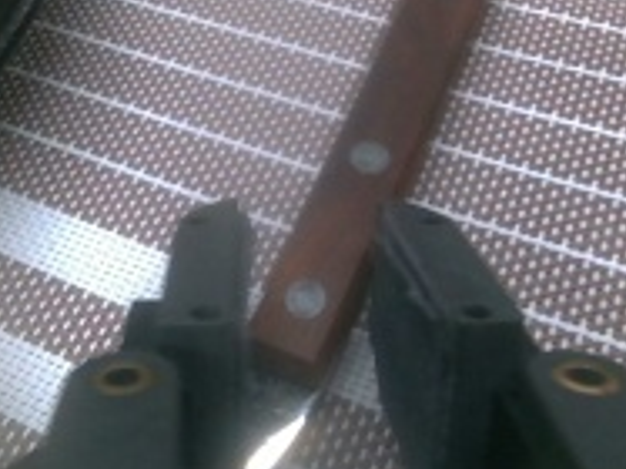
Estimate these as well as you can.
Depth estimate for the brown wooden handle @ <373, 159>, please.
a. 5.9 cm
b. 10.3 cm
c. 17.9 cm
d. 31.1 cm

b. 10.3 cm

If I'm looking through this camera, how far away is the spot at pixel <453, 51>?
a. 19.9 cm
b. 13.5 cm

b. 13.5 cm

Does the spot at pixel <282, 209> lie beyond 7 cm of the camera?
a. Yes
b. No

a. Yes

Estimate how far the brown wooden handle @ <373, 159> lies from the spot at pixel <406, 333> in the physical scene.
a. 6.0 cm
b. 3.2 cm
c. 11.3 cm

b. 3.2 cm

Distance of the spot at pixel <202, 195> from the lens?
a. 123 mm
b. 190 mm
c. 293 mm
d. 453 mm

a. 123 mm

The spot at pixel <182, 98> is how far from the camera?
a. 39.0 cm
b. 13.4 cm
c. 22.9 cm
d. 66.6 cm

b. 13.4 cm

